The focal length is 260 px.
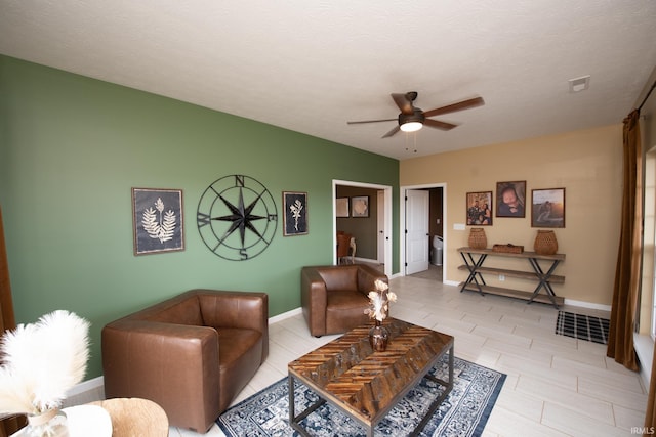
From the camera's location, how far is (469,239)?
468cm

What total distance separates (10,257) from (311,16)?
2662mm

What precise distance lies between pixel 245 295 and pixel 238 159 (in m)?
1.60

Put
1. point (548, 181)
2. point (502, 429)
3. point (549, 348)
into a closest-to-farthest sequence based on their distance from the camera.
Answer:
point (502, 429), point (549, 348), point (548, 181)

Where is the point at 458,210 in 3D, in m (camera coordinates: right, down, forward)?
(2.50, -0.16, 4.95)

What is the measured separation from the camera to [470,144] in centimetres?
449

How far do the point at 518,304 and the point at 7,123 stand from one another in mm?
6008

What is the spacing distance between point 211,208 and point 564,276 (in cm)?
510

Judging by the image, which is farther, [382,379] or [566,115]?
[566,115]

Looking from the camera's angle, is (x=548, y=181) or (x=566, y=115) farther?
(x=548, y=181)

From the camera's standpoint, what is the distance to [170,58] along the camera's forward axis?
1932 millimetres

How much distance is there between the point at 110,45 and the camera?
177 cm

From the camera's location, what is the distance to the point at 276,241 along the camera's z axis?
3486 millimetres

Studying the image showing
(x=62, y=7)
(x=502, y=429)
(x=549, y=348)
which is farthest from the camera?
(x=549, y=348)

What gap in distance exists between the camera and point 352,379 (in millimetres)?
1598

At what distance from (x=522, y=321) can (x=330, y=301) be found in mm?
2544

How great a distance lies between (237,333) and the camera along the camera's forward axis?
230 cm

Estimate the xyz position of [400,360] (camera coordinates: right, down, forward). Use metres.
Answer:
(0.50, 0.99, 1.79)

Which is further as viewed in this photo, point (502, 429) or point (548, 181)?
point (548, 181)

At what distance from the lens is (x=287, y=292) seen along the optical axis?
3.64 metres

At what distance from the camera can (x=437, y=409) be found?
192 centimetres

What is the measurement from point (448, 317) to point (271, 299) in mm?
2423

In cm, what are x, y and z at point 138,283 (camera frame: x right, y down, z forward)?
(-176, 61, 240)
